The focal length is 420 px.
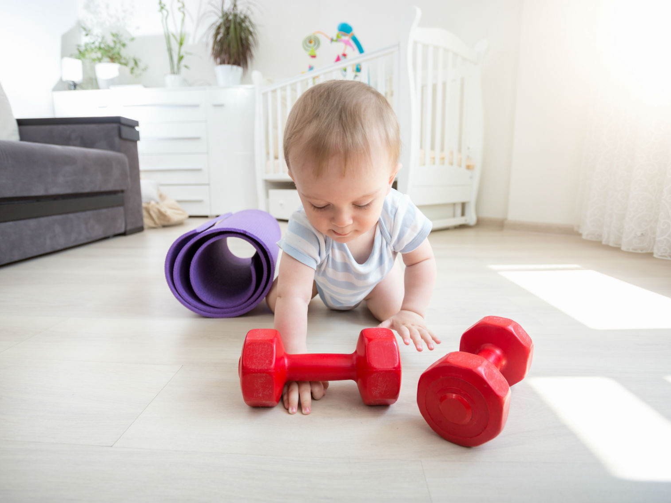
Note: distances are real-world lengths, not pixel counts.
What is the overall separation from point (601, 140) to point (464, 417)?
184cm

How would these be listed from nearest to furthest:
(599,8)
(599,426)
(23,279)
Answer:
(599,426) < (23,279) < (599,8)

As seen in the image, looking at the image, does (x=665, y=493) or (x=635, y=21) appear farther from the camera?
(x=635, y=21)

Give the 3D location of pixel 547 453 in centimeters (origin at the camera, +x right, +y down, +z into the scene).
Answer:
(23, 22, 48)

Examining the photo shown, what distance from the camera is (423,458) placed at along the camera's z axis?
0.47 m

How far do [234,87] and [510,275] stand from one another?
240 cm

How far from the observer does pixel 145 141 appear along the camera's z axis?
9.95ft

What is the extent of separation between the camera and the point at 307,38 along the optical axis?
296 centimetres

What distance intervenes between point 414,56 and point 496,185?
96 cm

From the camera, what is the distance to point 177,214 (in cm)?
264

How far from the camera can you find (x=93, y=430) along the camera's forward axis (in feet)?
1.66

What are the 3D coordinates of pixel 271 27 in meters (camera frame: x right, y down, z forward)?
(-0.50, -1.75, 3.30)

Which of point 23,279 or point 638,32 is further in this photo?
point 638,32

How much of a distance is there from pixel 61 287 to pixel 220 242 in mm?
464

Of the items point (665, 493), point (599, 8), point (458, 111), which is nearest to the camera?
point (665, 493)

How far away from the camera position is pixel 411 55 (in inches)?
80.6

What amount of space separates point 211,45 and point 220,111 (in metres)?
0.76

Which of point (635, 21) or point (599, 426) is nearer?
point (599, 426)

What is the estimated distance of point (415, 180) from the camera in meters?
2.18

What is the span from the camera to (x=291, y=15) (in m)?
3.25

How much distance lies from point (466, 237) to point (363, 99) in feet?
5.61

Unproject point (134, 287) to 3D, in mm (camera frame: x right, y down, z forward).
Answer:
(-572, 101, 1190)

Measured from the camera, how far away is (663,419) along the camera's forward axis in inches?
21.5
